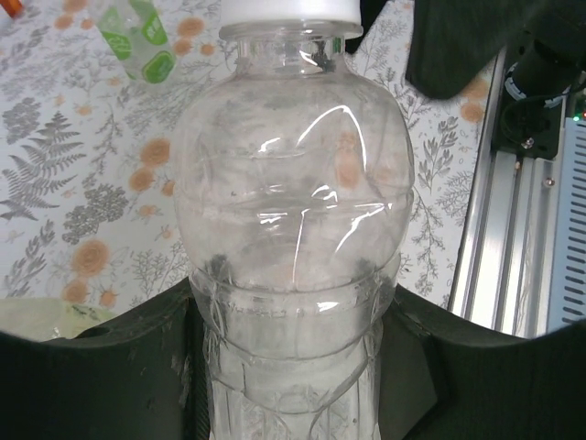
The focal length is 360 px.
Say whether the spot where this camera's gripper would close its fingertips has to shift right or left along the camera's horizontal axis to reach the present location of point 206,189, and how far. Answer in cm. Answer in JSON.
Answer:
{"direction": "left", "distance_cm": 1.9}

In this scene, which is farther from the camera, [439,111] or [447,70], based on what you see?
[439,111]

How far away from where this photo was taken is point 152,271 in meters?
0.388

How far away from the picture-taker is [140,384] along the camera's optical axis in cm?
6.5

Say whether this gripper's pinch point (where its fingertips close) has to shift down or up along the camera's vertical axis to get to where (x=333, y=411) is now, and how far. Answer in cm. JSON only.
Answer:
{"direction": "down", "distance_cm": 2.6}

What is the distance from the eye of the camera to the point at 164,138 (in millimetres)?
453

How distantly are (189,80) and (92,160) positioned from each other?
16.6 centimetres

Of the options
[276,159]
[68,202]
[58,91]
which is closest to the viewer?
[276,159]

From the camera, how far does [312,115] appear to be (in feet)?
0.232

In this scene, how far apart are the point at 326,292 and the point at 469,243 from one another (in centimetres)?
36.1

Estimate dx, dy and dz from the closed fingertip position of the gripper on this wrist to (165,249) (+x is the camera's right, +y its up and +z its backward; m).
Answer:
(-0.139, -0.013, -0.247)

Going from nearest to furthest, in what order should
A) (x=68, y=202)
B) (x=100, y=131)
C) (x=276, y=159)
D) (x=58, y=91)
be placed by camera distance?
(x=276, y=159) → (x=68, y=202) → (x=100, y=131) → (x=58, y=91)

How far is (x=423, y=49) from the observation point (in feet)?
0.250

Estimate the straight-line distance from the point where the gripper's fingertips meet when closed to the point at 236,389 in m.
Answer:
0.071

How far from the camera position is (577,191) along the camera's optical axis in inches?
15.58

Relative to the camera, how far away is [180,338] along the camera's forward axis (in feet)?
0.282

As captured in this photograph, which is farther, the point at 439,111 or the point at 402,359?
the point at 439,111

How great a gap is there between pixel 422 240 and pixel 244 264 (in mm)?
347

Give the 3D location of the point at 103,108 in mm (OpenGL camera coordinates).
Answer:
(-250, 150, -478)

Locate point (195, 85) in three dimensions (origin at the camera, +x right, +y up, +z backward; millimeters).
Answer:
(-127, 183, -483)

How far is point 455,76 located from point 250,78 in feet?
0.147

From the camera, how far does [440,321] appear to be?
8.1 centimetres

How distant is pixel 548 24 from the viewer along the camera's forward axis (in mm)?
348

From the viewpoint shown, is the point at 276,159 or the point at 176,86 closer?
the point at 276,159

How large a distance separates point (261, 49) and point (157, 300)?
0.227 ft

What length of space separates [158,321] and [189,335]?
0.042ft

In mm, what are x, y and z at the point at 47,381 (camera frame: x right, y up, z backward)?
(-31, -21, -46)
